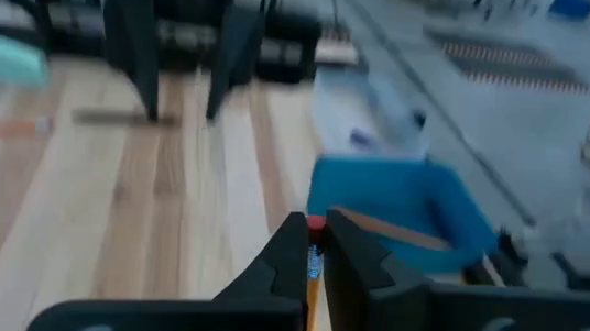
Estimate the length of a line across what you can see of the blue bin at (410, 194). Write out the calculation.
Real size ≈ 20.9 cm
Edge pixels: (318, 160), (493, 249)
Apparent size = √((493 − 318)² + (249 − 160)²) = 196 px
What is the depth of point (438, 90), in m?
2.728
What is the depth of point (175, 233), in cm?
38.3
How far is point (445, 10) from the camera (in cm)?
420.1
